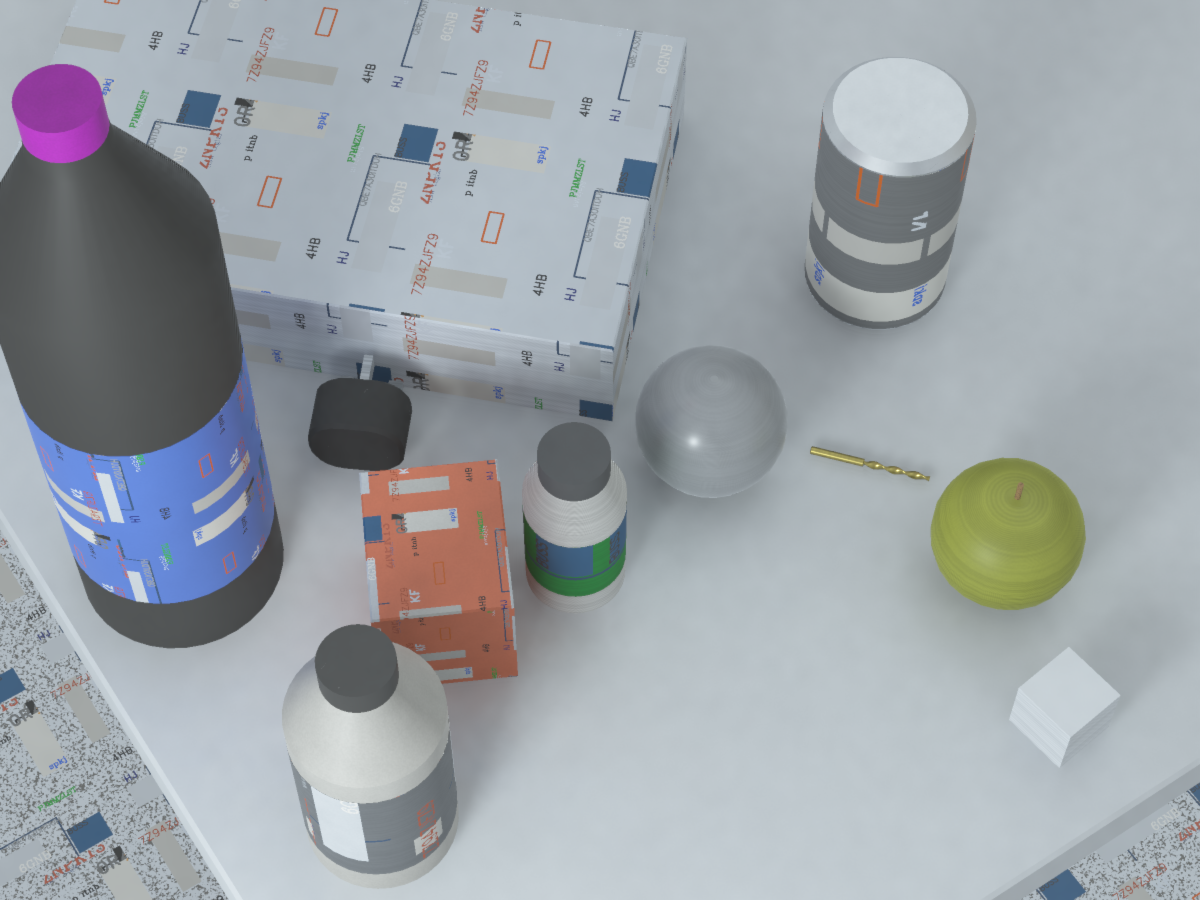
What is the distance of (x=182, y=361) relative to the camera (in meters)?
0.938

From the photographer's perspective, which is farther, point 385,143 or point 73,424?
point 385,143

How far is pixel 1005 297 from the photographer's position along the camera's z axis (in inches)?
47.26

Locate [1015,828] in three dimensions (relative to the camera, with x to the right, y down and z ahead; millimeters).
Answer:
(171, 155, 1058)

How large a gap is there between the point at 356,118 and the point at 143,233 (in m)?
0.302

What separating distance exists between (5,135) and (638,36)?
312 millimetres

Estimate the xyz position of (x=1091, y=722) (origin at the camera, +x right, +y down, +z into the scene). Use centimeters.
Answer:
(20.1, 11.2, 105.5)

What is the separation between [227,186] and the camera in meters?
1.163

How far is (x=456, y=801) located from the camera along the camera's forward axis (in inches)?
41.07

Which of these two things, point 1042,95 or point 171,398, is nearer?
point 171,398

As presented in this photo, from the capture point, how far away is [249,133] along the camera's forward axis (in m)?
1.179

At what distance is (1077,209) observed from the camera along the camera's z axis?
1.228m

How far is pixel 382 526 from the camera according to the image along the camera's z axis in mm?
1062

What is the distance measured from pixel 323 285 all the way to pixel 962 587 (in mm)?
308

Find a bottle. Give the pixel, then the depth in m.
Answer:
(133, 371), 0.926 m

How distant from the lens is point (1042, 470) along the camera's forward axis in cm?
108.6

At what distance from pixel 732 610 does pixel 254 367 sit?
0.250 meters

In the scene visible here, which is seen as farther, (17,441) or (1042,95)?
(1042,95)
